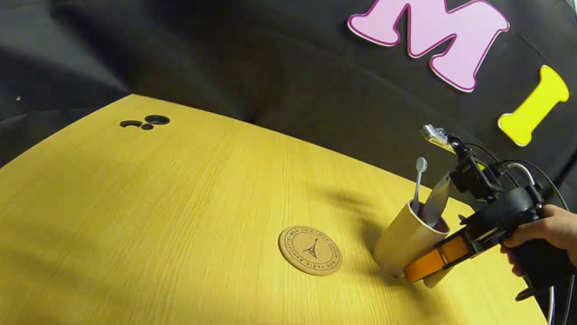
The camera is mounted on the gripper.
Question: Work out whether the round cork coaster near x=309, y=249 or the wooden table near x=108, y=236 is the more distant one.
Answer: the round cork coaster

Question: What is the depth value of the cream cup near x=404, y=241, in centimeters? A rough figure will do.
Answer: 34 centimeters

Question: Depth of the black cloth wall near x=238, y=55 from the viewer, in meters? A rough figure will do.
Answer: 0.56 meters

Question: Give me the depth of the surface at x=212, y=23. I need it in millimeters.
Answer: 512 millimeters

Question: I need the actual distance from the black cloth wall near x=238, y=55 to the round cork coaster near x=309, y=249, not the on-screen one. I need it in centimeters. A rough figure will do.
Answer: 47 centimeters

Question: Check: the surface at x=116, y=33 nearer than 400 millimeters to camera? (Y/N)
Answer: N

